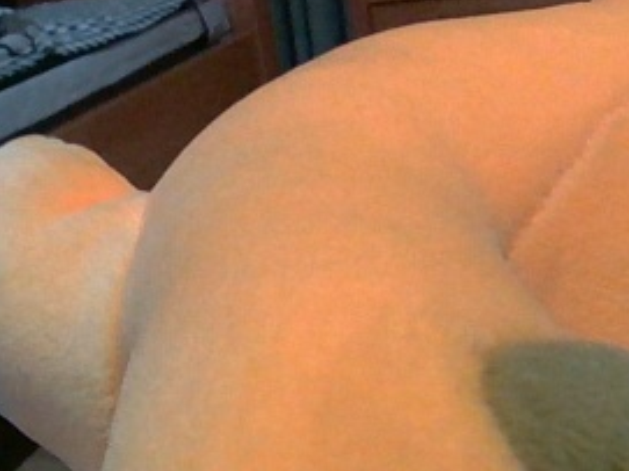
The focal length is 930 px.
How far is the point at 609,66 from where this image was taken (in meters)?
0.133

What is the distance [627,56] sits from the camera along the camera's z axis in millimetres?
136

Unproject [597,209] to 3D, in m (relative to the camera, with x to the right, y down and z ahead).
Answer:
(0.036, -0.003, 0.121)

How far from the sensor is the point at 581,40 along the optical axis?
0.448 ft

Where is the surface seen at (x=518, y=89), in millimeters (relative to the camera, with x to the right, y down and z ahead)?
(27, -19, 125)

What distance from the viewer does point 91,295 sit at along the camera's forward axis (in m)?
0.113

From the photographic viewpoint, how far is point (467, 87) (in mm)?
124

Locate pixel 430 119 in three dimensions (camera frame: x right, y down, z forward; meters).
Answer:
(0.014, -0.014, 0.118)

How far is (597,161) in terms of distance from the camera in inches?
4.91

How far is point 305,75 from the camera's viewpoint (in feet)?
0.420

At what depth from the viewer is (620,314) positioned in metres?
0.117

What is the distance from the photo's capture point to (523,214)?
0.384 ft
